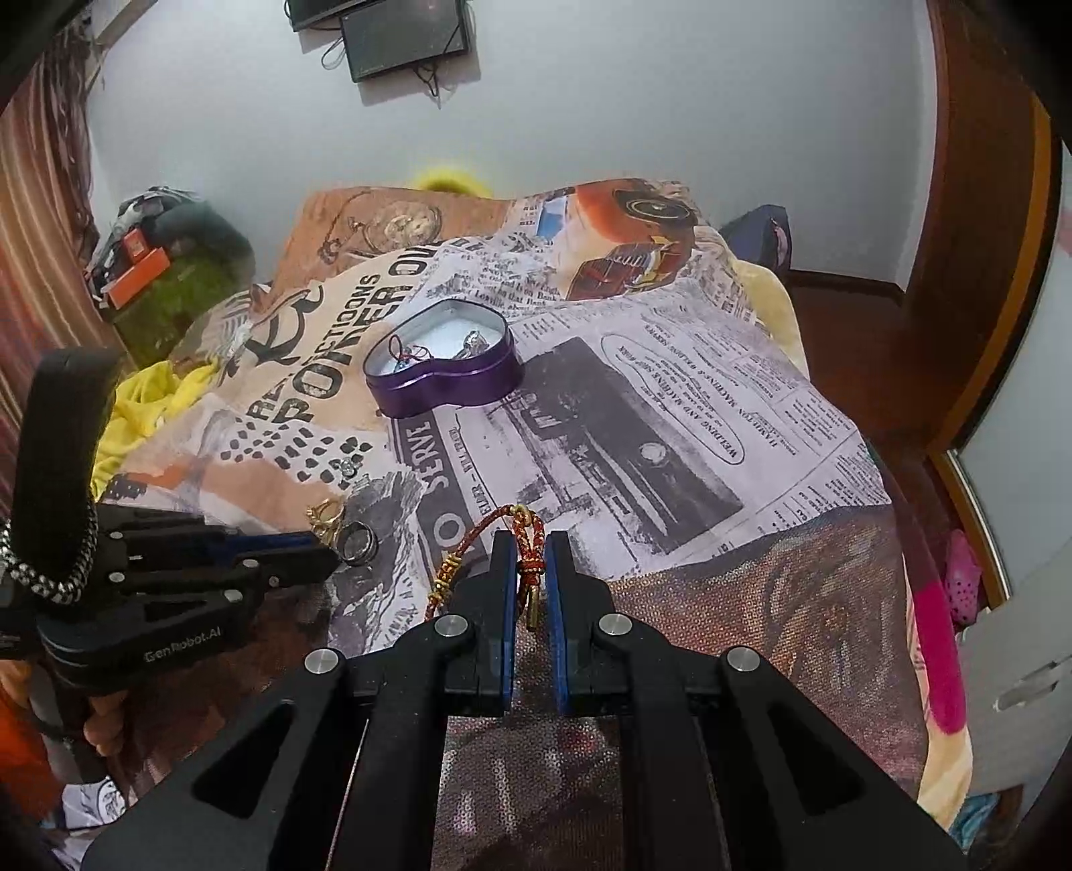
Please tell me the depth of the heart-shaped purple box @ [415, 385] as seen from the camera. Give it in millimeters. Use a full sentence. The heart-shaped purple box @ [415, 385] is at a depth of 251 mm.
Measure the width of the heart-shaped purple box @ [415, 385] from the image. Give it in millimeters. Use a full sentence. The heart-shaped purple box @ [415, 385] measures 97 mm across.
